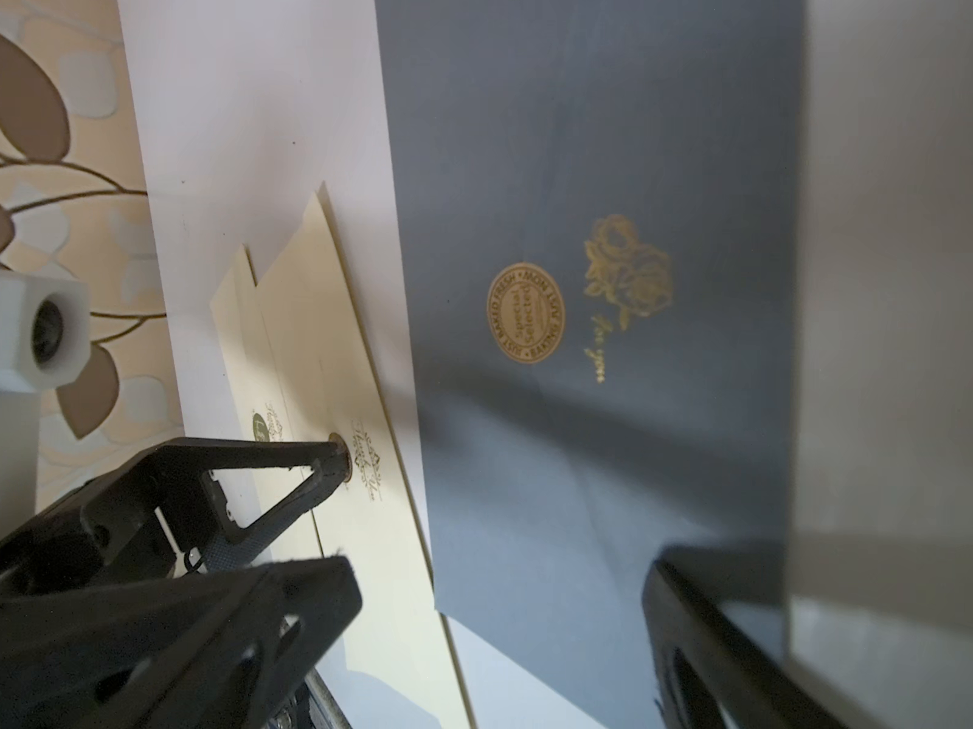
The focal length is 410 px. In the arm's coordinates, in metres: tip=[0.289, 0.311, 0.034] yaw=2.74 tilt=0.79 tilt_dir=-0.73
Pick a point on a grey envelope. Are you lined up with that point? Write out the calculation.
Grey envelope: at (593, 159)
Going straight down, the gripper lands at: (543, 522)
Offset right in the image ≈ 0.009 m
Offset up in the image ≈ 0.091 m
Image right, in the arm's axes = (cos(yaw), sin(yaw)) = (cos(2.74), sin(2.74)) = (-0.920, 0.391)
Image up, in the arm's axes = (-sin(yaw), cos(yaw)) = (-0.391, -0.920)
Move = offset right × image right + offset up × image up = 0.009 × (-0.920, 0.391) + 0.091 × (-0.391, -0.920) = (-0.044, -0.080) m
Target = tip + move = (0.289, 0.311) + (-0.044, -0.080) = (0.245, 0.231) m
Distance to move = √((-0.044)² + (-0.080)²) = 0.091 m
Lined up (within 0.02 m)? 0.091 ≥ 0.02, so no
